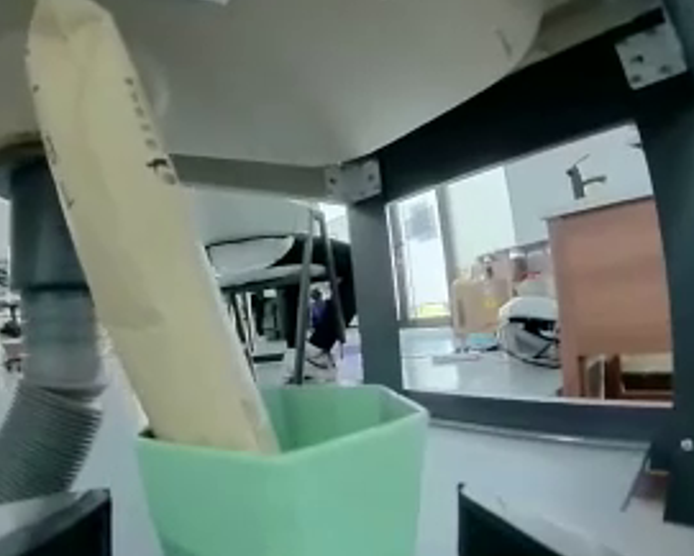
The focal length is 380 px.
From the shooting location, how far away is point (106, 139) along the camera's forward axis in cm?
6.9

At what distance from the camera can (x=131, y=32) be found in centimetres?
10.7

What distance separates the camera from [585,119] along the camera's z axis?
11.46 inches

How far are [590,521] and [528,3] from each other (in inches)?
10.39

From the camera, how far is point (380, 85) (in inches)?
7.83

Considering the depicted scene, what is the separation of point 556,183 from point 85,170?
13.281ft

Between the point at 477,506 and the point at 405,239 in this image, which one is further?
the point at 405,239

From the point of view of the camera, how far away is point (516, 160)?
1.135 ft

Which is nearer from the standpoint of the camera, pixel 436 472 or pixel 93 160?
pixel 93 160

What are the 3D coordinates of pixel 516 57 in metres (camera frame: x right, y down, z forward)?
(0.099, -0.127, 0.205)

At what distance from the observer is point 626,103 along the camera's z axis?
0.868ft

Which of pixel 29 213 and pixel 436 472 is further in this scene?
pixel 436 472

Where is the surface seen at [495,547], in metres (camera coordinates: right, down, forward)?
(0.038, 0.064, 0.080)

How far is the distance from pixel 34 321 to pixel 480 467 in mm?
279

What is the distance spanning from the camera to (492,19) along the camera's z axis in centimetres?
17.0

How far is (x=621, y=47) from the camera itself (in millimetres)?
260

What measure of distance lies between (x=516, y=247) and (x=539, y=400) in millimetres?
3685

